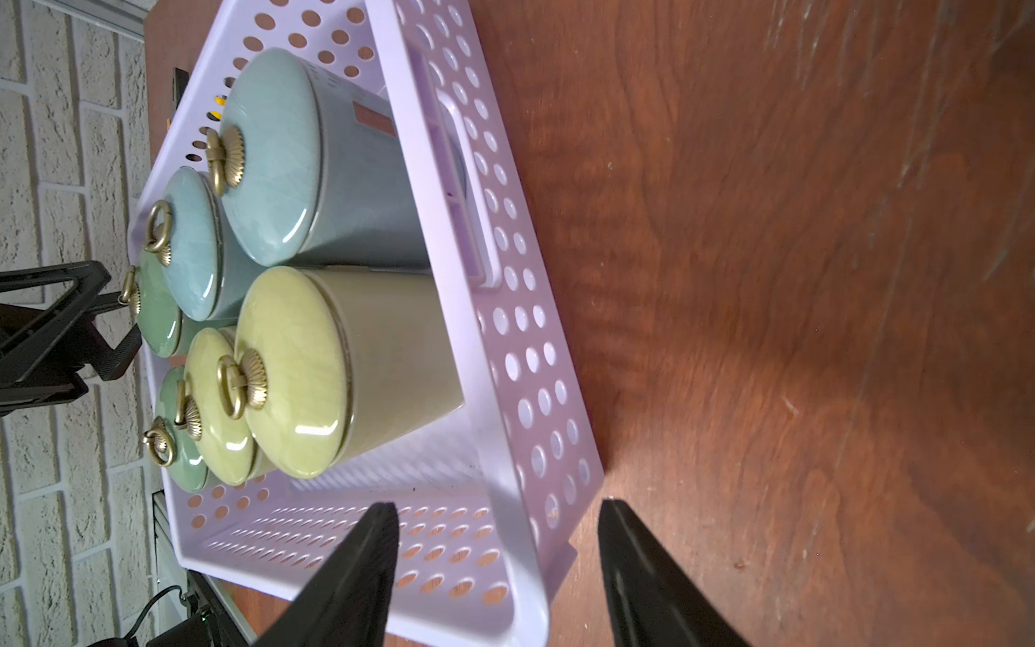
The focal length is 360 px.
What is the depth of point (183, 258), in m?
0.186
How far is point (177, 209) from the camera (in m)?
0.185
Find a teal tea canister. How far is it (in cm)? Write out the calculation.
Pixel: (174, 452)
Opposite edges: (159, 392), (191, 492)
Size in the image = √((191 − 159)² + (492 − 392)²) = 105 px
Actual size ≈ 6.3 cm
Distance from the camera = focal length × actual size ÷ size in the image = 360 × 6.3 ÷ 105 = 21.6 cm
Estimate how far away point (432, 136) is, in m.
0.111
